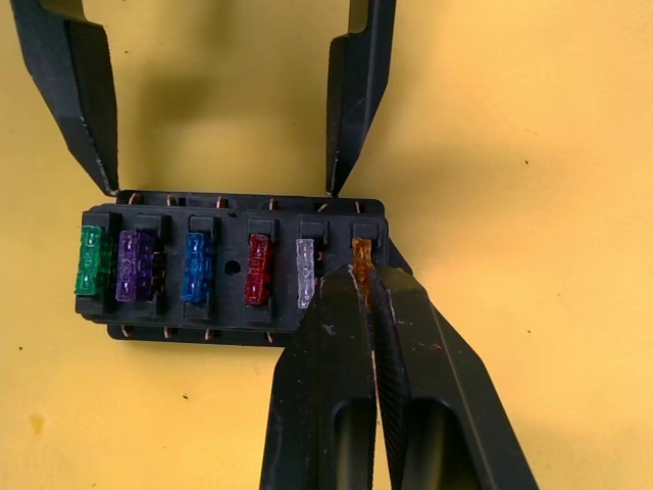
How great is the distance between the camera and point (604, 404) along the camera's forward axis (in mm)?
134

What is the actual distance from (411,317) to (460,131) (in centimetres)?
9.6

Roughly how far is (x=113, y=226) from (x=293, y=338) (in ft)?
0.266

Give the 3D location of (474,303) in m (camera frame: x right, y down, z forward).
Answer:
(0.052, 0.022, 0.138)

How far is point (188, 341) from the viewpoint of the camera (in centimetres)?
12.8

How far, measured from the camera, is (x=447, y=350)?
66 mm

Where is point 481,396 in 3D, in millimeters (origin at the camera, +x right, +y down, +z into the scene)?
(24, 24, 61)

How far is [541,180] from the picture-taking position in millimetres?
143

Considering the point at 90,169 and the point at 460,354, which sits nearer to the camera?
the point at 460,354

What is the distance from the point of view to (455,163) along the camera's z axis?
0.142 m

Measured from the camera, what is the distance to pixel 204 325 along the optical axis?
0.399 feet

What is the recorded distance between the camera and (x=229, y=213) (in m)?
0.123

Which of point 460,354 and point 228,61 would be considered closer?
point 460,354

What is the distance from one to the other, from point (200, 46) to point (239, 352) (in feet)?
0.378

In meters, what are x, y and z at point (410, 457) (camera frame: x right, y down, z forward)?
(0.013, 0.034, 0.061)

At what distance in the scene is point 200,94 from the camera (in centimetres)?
14.5

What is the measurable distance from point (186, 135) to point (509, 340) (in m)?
0.139

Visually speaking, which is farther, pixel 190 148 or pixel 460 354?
pixel 190 148

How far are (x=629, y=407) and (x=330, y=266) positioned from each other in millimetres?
117

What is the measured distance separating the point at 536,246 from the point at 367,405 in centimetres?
11.0

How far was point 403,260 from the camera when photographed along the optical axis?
13.3cm
